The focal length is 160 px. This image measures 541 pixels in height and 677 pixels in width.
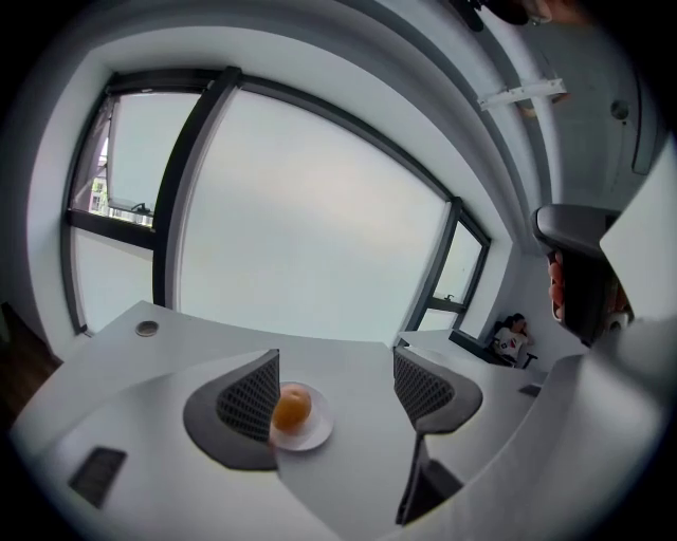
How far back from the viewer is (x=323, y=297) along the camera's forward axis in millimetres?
936

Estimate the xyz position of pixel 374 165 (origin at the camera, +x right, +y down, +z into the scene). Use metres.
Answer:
(0.208, -0.623, 0.823)

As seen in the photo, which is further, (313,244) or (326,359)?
(313,244)

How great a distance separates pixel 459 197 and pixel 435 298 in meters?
0.859

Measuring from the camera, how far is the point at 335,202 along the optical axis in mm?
805

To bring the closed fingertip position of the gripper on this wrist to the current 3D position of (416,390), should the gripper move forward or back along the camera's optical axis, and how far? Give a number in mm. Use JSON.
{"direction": "back", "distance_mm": 45}

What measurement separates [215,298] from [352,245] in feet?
2.638

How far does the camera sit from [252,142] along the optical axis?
22.31 inches

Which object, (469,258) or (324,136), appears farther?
(469,258)

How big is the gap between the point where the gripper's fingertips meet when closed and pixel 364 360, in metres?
0.456

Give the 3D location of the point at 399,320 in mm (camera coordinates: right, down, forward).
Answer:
(508, 419, 1278)

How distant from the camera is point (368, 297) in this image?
3.508 feet

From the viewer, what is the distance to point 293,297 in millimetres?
866

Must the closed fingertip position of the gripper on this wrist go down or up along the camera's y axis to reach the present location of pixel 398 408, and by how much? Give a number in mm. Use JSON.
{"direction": "down", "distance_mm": 305}

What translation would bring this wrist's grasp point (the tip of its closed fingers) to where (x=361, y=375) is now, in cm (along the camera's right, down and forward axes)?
(5.6, 25.2, 30.7)

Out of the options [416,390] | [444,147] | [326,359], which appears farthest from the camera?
[444,147]

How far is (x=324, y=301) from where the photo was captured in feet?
3.112

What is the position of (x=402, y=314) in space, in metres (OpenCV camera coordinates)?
(0.531, 0.362, 1.271)

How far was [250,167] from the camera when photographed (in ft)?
1.977

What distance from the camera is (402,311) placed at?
125.6 cm

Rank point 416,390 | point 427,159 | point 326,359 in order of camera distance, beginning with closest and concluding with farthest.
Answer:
1. point 416,390
2. point 326,359
3. point 427,159

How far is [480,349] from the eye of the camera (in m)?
0.729

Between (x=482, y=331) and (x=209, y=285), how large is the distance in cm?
241.5

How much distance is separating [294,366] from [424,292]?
3.812 feet

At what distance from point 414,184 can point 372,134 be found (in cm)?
44.4

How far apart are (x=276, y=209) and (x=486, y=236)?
2.052m
